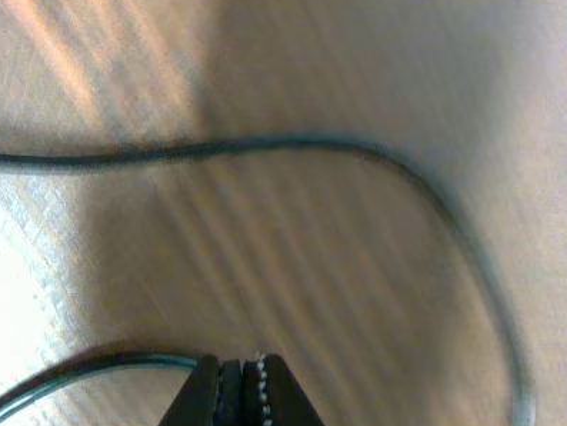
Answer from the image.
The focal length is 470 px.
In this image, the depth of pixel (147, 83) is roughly 13 cm.
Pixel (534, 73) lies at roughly 19 cm from the camera.
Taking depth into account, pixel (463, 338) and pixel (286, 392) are 13 cm apart.
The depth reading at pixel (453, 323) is 19 cm.
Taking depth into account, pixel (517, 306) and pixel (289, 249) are 11 cm apart.
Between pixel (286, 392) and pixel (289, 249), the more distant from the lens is pixel (289, 249).
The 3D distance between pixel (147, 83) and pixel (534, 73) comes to 15 cm.
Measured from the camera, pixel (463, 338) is 19 cm away.
